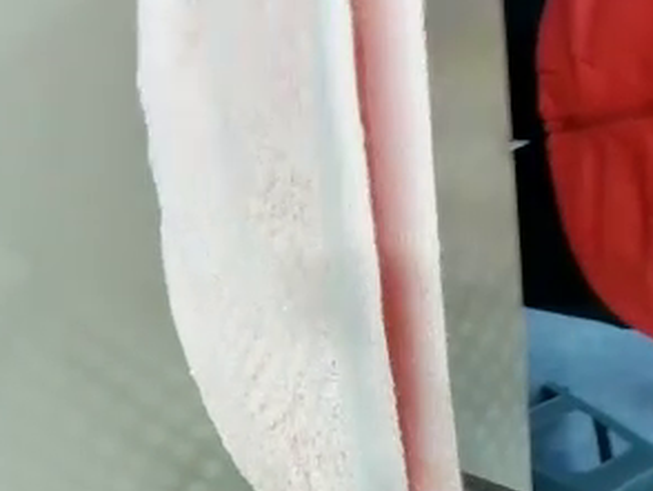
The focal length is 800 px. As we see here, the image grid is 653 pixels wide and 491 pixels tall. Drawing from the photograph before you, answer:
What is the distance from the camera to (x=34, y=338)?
50.1 cm

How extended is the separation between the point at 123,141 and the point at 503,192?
0.29 m

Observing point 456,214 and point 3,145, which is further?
point 456,214

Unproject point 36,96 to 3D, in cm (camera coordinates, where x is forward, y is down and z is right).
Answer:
(49.2, -9.8, -18.7)

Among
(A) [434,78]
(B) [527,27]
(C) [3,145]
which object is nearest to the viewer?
(C) [3,145]

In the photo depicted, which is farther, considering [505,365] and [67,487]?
[505,365]

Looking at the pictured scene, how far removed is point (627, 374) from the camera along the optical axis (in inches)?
71.73

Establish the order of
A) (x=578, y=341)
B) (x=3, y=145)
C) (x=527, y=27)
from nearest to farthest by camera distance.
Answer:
(x=3, y=145) < (x=527, y=27) < (x=578, y=341)

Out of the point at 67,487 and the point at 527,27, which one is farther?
the point at 527,27

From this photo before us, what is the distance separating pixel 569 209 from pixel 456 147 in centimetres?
10.4

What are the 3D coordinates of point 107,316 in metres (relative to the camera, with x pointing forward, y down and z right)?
(0.517, 0.045, -0.145)

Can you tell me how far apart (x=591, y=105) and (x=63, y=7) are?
1.219ft

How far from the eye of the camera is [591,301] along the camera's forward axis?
677mm

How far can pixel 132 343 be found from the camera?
525 mm

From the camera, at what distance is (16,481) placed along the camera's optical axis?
0.50 meters

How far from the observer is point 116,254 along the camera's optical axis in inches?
20.36

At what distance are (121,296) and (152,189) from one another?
7.3 cm

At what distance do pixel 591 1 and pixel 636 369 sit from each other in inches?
58.03

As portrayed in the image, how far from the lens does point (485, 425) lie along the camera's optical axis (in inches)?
24.74

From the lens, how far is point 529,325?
1.70m

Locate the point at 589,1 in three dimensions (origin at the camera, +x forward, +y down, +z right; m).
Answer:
(0.554, -0.184, 0.189)

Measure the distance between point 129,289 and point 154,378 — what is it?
0.06 metres

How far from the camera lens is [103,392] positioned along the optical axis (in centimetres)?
52.0
